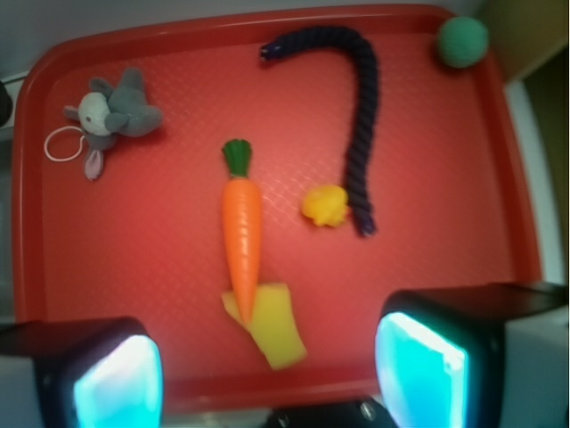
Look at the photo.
> Looking at the picture, what's the actual width of the carrot?
a) 2.4 cm b) 5.4 cm
a)
> Range to the green crocheted ball?
a) 21.2 cm b) 10.8 cm
a)
> To grasp the small yellow rubber duck, what opening width is needed?
a) 14.9 cm b) 6.8 cm c) 3.1 cm
c)
> What distance is there between the carrot at (242, 193) and the small yellow rubber duck at (325, 202)?
a) 12.0 cm b) 53.0 cm c) 5.7 cm d) 25.2 cm
c)
